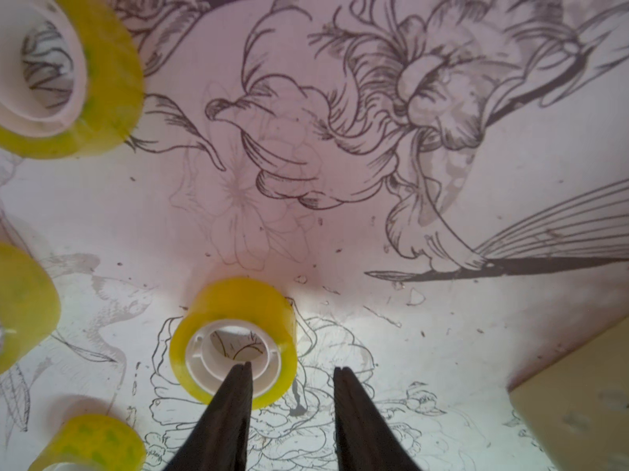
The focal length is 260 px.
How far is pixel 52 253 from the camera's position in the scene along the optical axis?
0.098 m

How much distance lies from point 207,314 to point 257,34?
0.282 feet

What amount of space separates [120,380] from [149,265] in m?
0.061

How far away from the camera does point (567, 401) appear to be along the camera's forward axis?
112 mm

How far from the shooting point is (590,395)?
10.8cm

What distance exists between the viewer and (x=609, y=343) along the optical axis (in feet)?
0.378

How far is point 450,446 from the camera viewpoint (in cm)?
14.1

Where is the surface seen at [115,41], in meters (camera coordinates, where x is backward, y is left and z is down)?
(-0.072, 0.058, -0.053)

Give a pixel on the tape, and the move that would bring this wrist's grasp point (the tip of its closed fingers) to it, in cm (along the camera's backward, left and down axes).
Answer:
(240, 305), offset (0.5, 2.0, -2.6)

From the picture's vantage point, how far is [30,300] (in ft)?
0.310

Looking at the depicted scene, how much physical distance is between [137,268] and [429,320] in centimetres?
12.2

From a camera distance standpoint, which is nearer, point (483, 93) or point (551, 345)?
point (483, 93)

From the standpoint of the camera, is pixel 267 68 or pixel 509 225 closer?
pixel 267 68

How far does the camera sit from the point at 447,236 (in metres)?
0.104

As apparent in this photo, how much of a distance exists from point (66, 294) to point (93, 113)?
0.251ft

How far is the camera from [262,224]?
0.324 ft

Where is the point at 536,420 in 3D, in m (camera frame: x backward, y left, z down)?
(-0.115, -0.089, 0.070)

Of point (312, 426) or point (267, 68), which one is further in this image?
point (312, 426)
